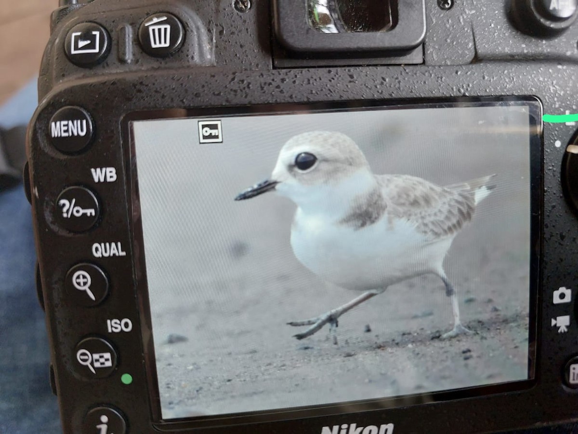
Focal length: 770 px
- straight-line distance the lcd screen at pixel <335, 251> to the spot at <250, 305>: 17 mm.
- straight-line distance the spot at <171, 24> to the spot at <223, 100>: 15 mm.
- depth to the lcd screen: 130 mm.
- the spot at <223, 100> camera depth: 127 mm.
